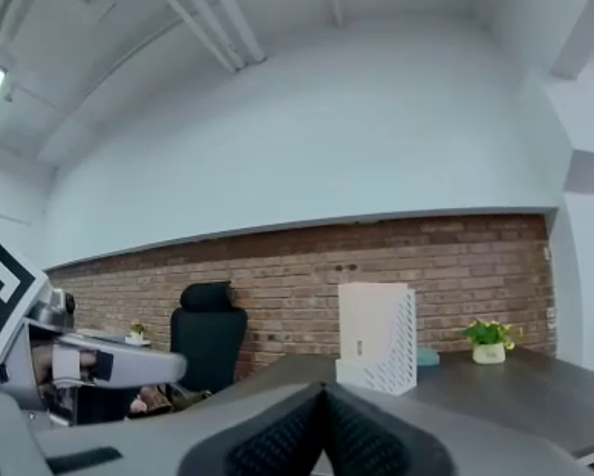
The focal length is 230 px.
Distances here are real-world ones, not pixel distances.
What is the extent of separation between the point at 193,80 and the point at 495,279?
8.743 ft

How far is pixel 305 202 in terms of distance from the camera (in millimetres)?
1139

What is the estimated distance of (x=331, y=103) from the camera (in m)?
1.258

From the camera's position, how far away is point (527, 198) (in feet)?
2.547

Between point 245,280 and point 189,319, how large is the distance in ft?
1.273

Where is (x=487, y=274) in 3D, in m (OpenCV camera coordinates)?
(0.910, 0.155, 0.876)

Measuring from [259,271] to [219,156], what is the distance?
769 millimetres

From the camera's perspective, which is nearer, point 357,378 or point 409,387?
point 357,378

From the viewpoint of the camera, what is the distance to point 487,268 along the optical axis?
883 millimetres

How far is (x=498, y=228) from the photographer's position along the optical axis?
35.65 inches

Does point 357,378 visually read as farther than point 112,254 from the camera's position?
No

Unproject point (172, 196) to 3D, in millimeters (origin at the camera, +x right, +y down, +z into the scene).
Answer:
(-843, -290, 1501)

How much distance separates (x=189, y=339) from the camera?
115.8cm

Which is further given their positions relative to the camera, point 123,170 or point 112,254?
point 123,170

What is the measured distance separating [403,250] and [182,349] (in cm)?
129.4

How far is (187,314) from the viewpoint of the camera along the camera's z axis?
121.6cm

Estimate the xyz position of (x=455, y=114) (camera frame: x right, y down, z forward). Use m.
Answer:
(0.811, -0.689, 0.999)

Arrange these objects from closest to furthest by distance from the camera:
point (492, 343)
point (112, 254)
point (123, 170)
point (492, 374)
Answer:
1. point (492, 374)
2. point (492, 343)
3. point (112, 254)
4. point (123, 170)

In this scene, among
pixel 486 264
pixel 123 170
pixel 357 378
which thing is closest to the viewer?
pixel 357 378

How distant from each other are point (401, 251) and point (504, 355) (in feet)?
2.125

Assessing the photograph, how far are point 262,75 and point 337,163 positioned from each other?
1.003 m

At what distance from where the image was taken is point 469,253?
93.2cm

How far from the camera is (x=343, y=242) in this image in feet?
3.794
